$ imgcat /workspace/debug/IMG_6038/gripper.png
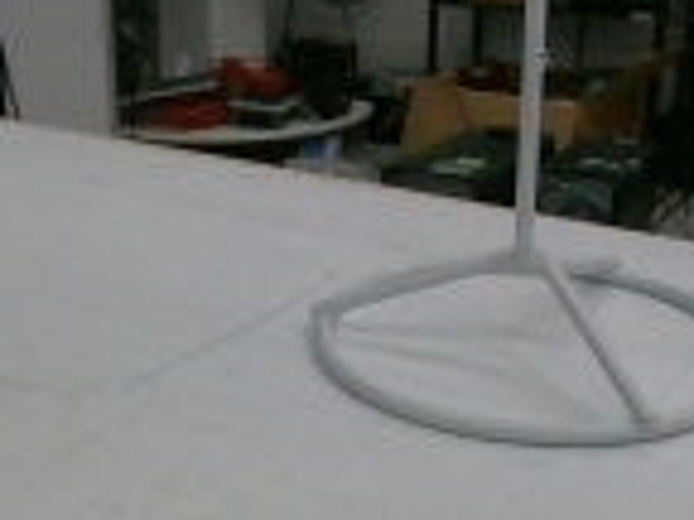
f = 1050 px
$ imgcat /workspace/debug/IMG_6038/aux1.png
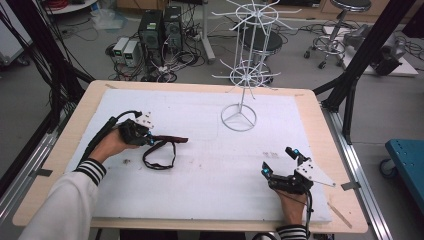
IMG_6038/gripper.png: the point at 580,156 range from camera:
74.8 inches.
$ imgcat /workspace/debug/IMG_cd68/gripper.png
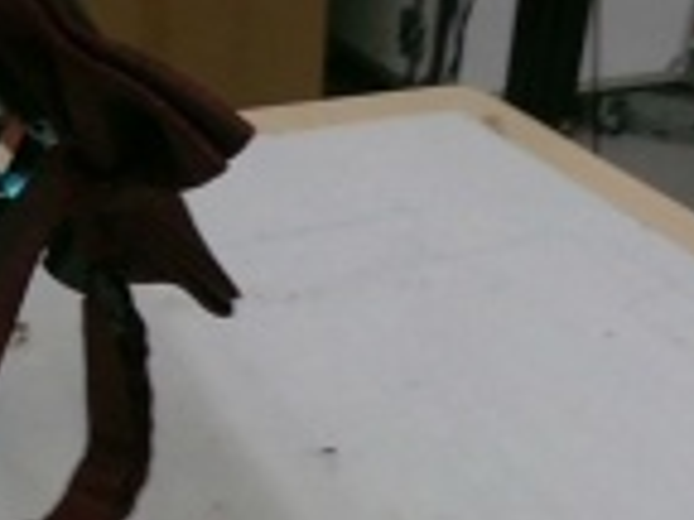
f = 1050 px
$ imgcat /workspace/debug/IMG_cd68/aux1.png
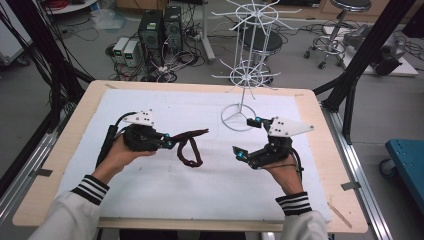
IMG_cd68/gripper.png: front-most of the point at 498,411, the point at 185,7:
The point at 498,411.
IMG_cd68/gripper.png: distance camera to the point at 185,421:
15.8 inches.
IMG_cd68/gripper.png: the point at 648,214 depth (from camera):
25.2 inches.
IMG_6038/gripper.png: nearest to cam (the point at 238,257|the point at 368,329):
The point at 368,329.
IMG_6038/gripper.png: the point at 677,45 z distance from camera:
117.6 inches.
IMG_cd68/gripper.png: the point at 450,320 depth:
18.9 inches.
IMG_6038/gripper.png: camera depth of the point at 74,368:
12.2 inches.
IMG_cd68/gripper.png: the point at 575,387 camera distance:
17.1 inches.
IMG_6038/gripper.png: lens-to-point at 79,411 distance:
11.3 inches.
